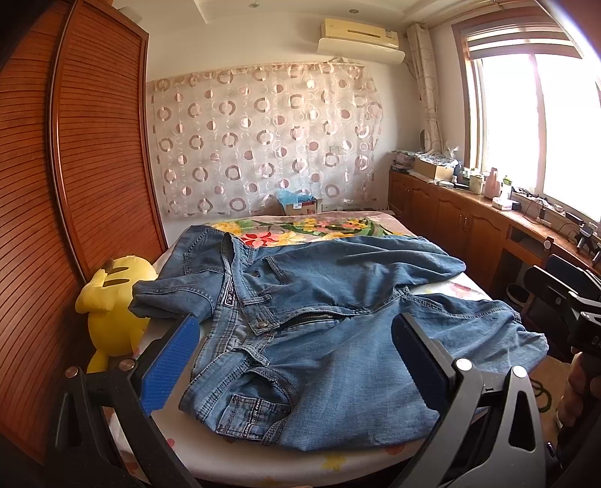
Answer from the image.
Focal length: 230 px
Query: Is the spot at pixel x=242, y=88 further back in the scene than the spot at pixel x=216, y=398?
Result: yes
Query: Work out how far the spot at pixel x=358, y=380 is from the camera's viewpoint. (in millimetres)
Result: roughly 230 millimeters
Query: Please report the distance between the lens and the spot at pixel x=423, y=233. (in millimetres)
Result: roughly 1841 millimeters
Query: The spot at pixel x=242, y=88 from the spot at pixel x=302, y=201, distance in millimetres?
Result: roughly 1260 millimeters
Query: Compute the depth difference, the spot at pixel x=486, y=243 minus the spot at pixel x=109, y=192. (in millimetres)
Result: roughly 414 millimeters
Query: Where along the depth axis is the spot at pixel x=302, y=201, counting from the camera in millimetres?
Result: roughly 2138 millimeters
